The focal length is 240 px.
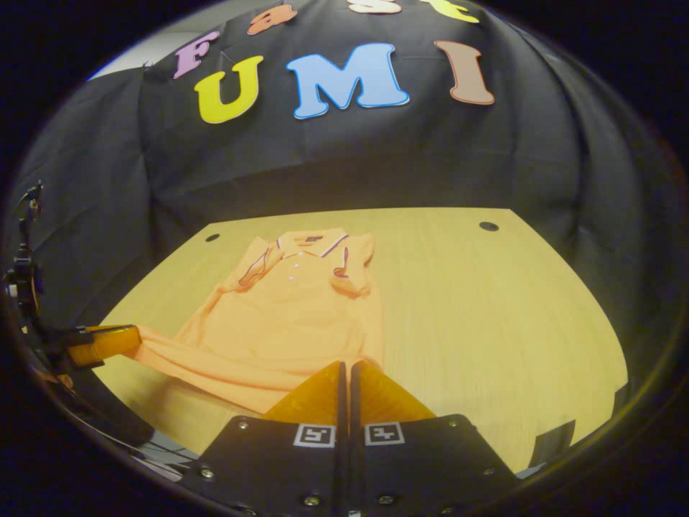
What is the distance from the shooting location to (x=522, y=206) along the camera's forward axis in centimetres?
58.3

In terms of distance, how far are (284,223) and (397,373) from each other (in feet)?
1.935

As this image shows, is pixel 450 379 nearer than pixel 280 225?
Yes

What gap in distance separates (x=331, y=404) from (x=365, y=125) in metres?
0.700

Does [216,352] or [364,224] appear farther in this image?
[364,224]

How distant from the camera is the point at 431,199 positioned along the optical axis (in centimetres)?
65.4

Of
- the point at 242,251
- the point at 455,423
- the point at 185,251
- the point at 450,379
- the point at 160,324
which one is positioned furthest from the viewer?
the point at 185,251

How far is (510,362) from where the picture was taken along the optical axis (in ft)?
0.691

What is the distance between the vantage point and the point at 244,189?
0.734m

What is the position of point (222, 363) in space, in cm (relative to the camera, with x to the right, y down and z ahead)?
(-14.9, 14.3, 22.2)

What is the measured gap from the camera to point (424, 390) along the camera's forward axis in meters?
0.213

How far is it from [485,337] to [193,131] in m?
1.102

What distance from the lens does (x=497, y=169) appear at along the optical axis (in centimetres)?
54.3

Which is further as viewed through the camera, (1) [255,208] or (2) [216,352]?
(1) [255,208]

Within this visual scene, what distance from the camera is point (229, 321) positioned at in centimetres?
34.4

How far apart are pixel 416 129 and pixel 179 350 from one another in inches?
30.45

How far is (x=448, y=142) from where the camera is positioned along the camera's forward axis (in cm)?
53.9

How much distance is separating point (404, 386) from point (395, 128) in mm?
681

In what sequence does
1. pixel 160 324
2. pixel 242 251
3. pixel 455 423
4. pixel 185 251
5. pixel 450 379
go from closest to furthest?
pixel 455 423 → pixel 450 379 → pixel 160 324 → pixel 242 251 → pixel 185 251

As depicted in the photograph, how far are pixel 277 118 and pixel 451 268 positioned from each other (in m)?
0.691

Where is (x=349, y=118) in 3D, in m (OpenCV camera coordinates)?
(0.015, -0.462, 0.552)

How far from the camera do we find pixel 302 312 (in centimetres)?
35.0

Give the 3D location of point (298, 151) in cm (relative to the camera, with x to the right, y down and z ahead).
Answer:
(-14.2, -37.7, 63.4)
